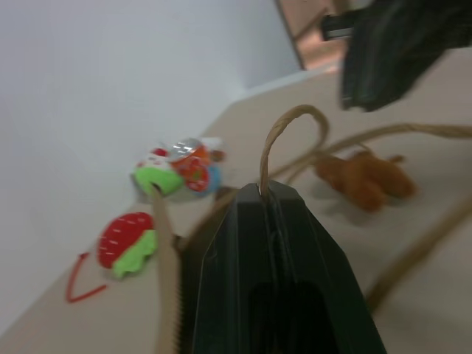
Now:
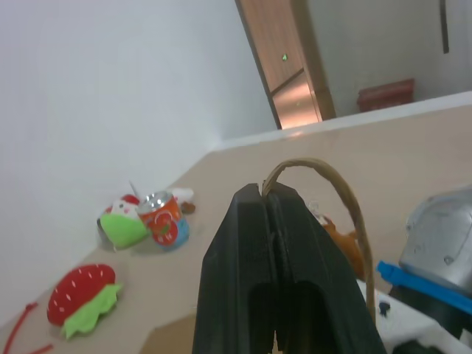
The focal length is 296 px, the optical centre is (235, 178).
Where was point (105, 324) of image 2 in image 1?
[151, 264]
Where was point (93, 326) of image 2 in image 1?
[139, 266]
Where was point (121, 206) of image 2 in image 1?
[151, 158]
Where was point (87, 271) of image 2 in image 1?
[127, 219]
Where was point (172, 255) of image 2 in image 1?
[205, 200]
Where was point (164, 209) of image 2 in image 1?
[194, 155]
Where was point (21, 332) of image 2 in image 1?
[79, 276]
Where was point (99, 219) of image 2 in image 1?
[132, 174]
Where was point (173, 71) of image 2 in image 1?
[188, 17]
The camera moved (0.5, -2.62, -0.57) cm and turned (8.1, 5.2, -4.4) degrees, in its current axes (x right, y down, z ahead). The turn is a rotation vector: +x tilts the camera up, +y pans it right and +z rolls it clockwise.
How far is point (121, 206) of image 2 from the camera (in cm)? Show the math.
Match in image 1: (151, 158)
Lens distortion: small
With the camera's turn undone = (151, 158) rotated by (-8.1, -5.2, 4.4) degrees = (121, 192)
Disparity in y = 192 - 206 = -14 px
Pixels from centre = 192 - 178 = 14 px
Depth = (focal length * move down - pixels from centre * move ahead) / disparity = (296 * (-2.62) - 14 * (-0.57)) / (-14) = (-775.52 - (-7.98)) / (-14) = -767.54 / (-14) = 54.8 cm
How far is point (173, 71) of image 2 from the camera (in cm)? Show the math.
Match in image 1: (188, 17)
Lens distortion: small
With the camera's turn undone = (188, 17) rotated by (-8.1, -5.2, 4.4) degrees = (174, 62)
Disparity in y = 62 - 71 = -9 px, too small to triangulate
Estimated depth: about 83.7 cm
